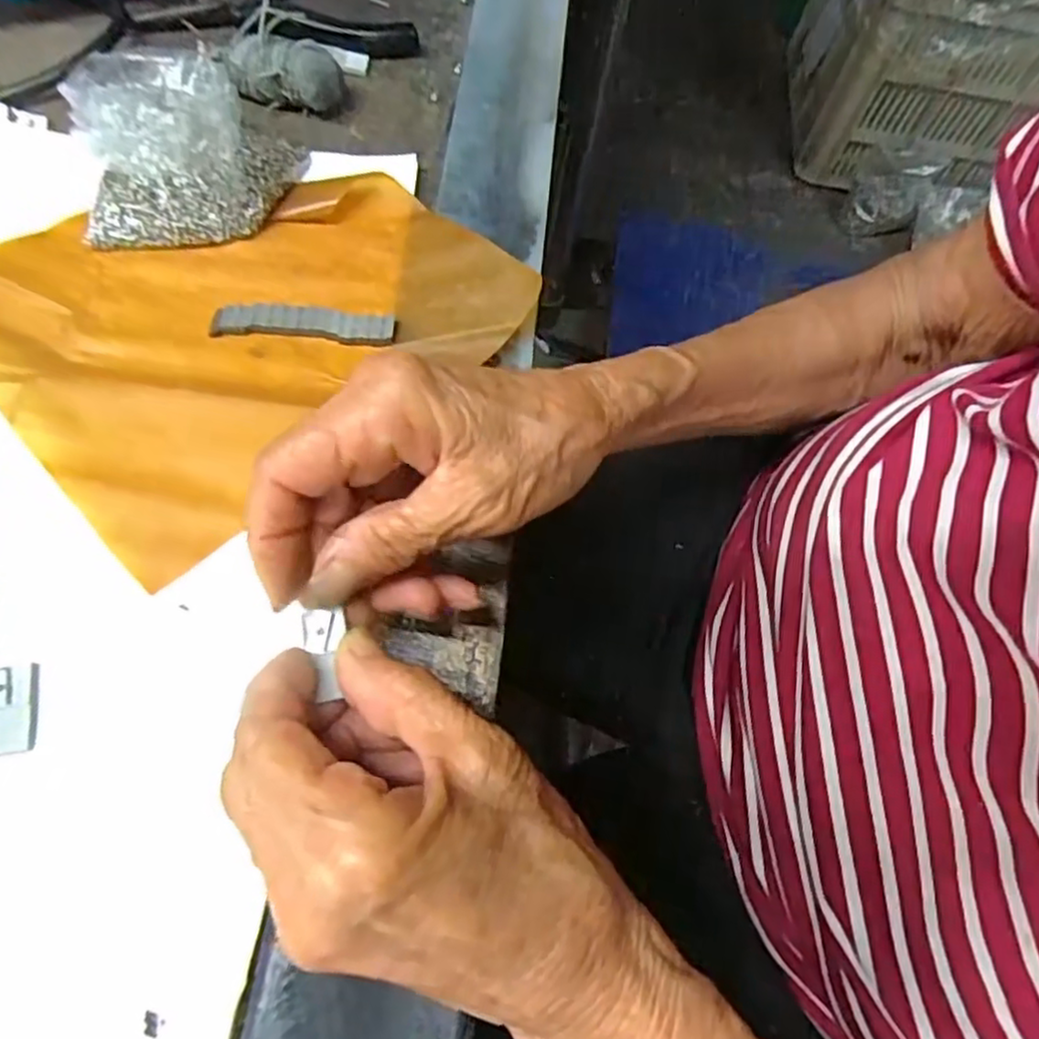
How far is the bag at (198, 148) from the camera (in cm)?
30.7
